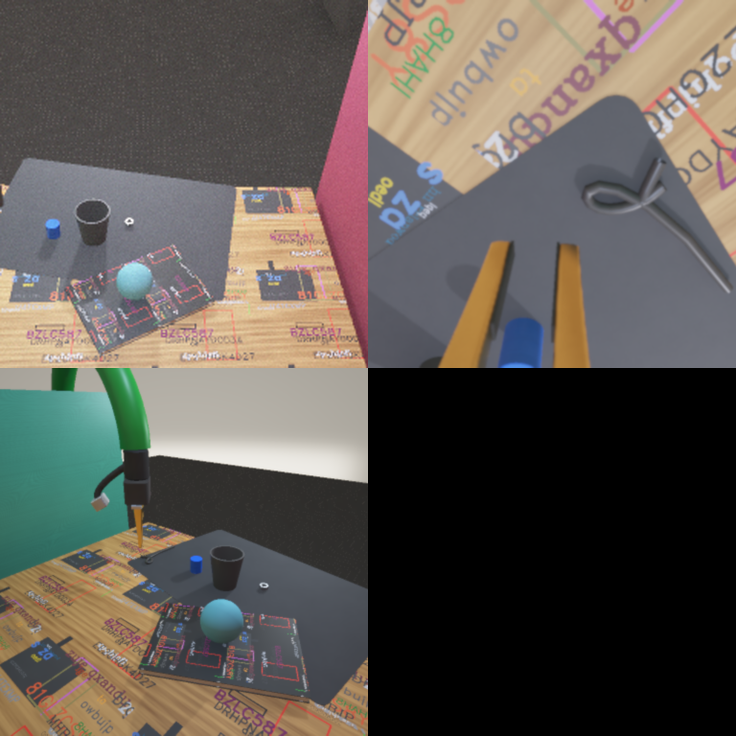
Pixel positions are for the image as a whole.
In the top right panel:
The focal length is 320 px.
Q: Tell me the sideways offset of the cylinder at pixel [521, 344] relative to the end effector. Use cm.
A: left 1.7
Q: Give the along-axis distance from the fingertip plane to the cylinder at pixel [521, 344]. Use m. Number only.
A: 0.038
